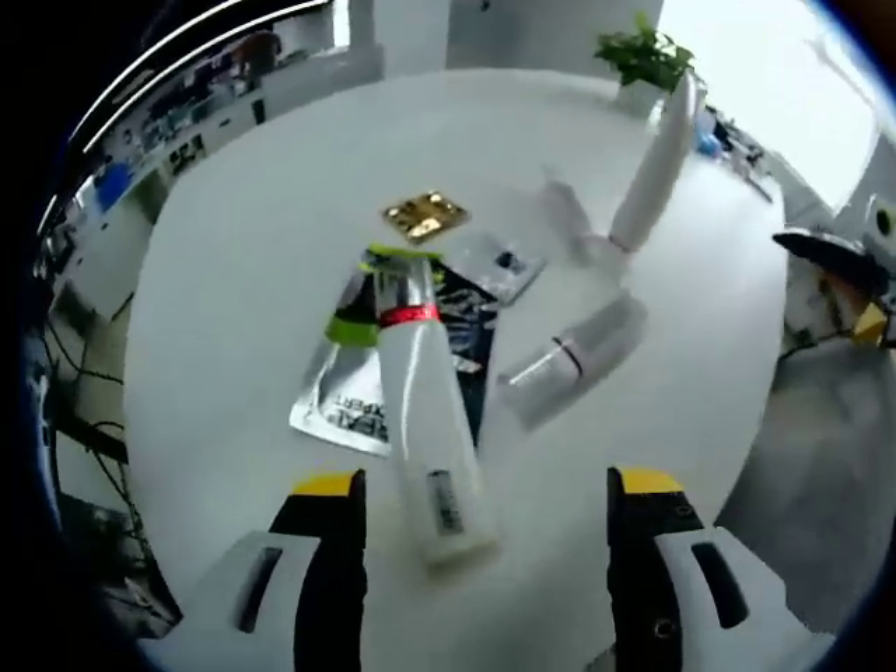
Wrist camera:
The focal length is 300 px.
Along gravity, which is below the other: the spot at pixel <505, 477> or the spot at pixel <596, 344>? the spot at pixel <505, 477>
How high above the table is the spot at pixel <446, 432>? 4.0 cm
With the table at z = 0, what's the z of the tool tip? 4.1 cm
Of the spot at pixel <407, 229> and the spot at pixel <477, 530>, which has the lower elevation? the spot at pixel <407, 229>
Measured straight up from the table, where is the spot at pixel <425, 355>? 4.1 cm
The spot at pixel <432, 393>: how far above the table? 4.0 cm
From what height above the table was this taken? 17.4 cm
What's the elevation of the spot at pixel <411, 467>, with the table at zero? 4.0 cm
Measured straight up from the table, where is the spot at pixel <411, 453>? 4.0 cm
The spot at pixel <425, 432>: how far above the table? 4.1 cm
